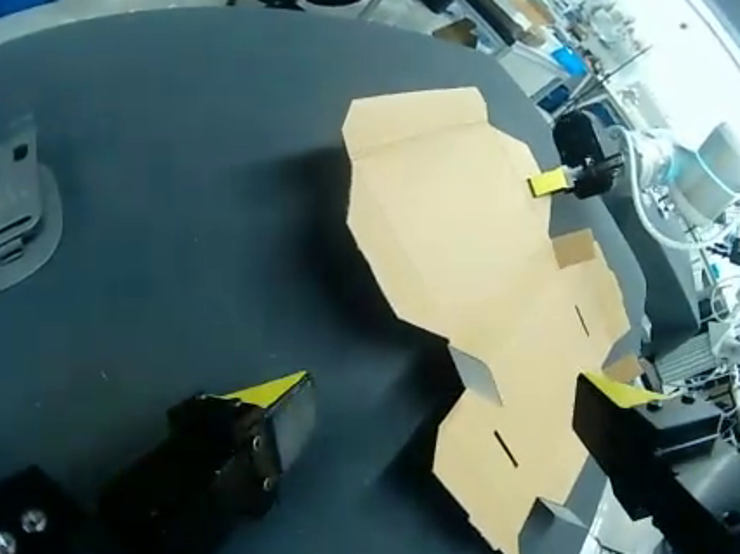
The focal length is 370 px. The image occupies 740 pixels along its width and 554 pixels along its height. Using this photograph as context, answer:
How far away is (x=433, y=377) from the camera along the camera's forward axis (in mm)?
267

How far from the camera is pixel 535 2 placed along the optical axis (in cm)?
116.3

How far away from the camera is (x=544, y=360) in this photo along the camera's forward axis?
0.307 m

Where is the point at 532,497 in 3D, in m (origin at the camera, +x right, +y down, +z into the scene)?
(0.127, 0.193, 0.248)

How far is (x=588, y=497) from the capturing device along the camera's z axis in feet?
0.945

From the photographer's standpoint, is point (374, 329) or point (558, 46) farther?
point (558, 46)

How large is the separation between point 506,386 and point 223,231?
9.41 inches

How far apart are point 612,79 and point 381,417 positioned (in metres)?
4.921

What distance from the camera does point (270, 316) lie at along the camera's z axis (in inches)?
8.80

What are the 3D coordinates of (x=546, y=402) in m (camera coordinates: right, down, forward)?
(0.156, 0.119, 0.294)

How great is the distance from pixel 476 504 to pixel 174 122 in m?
0.352

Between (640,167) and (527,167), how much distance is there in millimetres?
196

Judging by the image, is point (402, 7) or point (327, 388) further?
point (402, 7)

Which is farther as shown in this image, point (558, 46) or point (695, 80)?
point (695, 80)

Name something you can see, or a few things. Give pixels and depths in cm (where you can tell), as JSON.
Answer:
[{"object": "phone stand", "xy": [9, 197]}, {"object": "box", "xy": [473, 233], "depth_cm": 28.6}]

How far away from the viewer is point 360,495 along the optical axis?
0.198m

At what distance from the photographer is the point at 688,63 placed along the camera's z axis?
2.523 meters

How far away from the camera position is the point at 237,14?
12.66 inches
